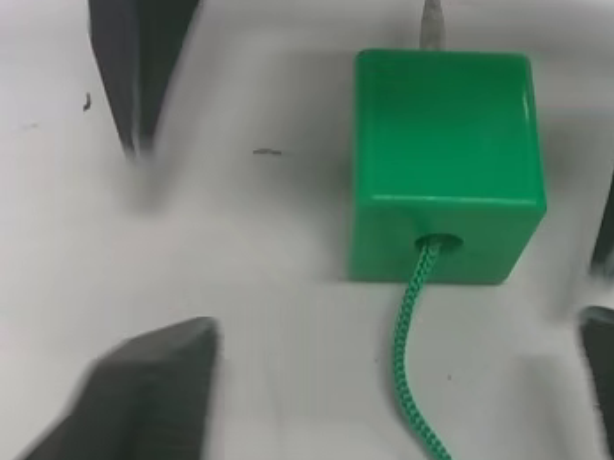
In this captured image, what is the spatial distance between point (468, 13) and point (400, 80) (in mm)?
53

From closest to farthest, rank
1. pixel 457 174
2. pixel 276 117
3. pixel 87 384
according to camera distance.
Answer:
pixel 87 384, pixel 457 174, pixel 276 117

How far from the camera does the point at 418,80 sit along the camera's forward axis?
4.35 inches

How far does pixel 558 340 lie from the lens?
4.52 inches

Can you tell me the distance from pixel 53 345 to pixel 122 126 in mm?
38

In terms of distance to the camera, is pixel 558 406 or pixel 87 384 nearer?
pixel 87 384

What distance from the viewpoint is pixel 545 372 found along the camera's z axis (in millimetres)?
112

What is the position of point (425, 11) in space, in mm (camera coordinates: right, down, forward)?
(25, -47, 151)

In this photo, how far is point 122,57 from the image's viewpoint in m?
0.10

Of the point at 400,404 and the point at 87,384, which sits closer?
the point at 87,384

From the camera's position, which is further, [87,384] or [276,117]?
[276,117]

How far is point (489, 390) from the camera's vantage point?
0.362ft

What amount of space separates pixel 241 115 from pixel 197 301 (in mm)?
40

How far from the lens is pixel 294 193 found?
13.0cm

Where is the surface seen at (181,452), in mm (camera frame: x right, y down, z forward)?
(-14, 24, 75)

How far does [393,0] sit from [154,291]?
8.3 centimetres

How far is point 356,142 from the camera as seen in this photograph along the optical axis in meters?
0.11

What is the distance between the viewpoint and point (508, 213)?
0.10 meters

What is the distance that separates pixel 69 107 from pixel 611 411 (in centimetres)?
11.3

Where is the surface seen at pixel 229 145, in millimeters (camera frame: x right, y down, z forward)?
(-15, -16, 135)

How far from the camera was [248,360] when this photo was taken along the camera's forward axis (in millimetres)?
114

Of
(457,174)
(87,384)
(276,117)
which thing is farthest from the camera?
(276,117)

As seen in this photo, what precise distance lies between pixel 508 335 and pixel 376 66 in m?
0.05
